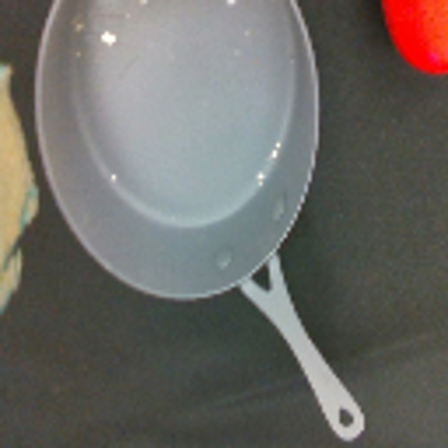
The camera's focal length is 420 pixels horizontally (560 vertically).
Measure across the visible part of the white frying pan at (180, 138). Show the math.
True size ≈ 10.0 cm
Edges: (78, 237), (300, 207)
Size in the image = √((300 - 78)² + (237 - 207)²) = 224 px
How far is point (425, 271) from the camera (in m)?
0.242
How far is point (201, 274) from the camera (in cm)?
20.7
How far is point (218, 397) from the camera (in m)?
0.277
